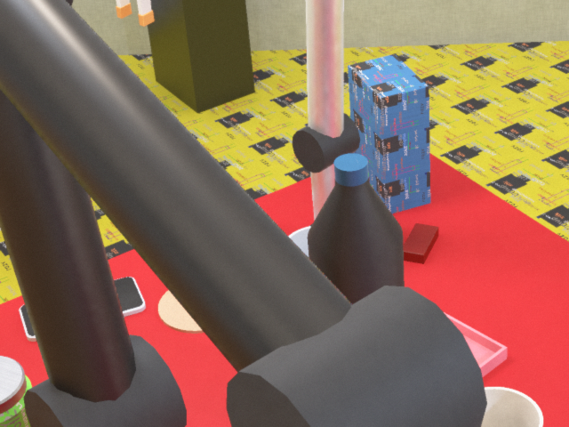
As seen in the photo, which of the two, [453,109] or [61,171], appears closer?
[61,171]

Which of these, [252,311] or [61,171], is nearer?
[252,311]

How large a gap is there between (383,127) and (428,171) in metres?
0.099

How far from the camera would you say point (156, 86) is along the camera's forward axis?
3920 mm

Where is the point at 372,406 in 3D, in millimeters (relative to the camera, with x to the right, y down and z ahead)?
(45, 97, 612)

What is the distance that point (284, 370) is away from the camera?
619 millimetres

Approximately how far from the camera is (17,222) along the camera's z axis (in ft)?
3.051

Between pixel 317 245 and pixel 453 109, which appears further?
pixel 453 109

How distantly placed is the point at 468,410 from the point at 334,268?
0.447m

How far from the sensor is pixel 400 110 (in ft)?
4.830

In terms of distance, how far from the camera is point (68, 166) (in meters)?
0.773

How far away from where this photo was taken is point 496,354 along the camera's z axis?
4.223ft

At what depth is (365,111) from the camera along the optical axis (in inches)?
59.51

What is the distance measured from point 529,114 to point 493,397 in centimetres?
253.0

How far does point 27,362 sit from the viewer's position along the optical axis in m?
1.362

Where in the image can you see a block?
(420,243)

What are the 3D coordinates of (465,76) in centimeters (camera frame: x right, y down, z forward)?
(56.9, -43.0, 381.0)

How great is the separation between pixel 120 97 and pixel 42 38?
0.251 ft
